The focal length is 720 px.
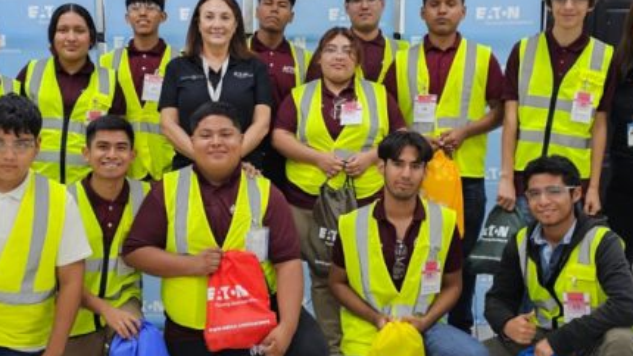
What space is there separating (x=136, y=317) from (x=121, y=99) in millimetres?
1095

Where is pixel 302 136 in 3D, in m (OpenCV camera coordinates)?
(-0.06, -0.18, 3.12)

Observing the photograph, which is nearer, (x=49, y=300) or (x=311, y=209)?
(x=49, y=300)

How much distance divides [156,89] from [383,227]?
130cm

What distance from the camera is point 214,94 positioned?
3068 mm

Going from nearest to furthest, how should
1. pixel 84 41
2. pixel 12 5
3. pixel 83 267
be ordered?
pixel 83 267
pixel 84 41
pixel 12 5

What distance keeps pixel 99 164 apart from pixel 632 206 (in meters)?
2.34

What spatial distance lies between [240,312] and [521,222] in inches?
52.1

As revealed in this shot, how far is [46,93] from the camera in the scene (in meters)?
3.02

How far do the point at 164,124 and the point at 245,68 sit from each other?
16.9 inches

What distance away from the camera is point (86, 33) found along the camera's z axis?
9.95 ft

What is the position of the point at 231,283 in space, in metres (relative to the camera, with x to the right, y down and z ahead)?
(-0.30, 0.37, 2.52)

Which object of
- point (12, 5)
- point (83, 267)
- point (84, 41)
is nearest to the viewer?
point (83, 267)

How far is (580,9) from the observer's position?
3.11 m

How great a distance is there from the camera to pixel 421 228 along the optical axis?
2.69 meters

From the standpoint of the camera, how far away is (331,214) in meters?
3.01

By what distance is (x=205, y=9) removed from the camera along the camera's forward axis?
9.95 ft

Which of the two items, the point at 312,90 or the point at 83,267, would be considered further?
the point at 312,90

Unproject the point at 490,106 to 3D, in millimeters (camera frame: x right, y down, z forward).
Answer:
(793, -328, 3425)

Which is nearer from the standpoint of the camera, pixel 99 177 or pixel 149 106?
pixel 99 177

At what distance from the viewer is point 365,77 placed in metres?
3.51

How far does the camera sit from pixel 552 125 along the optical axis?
10.6ft

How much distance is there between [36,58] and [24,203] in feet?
6.87
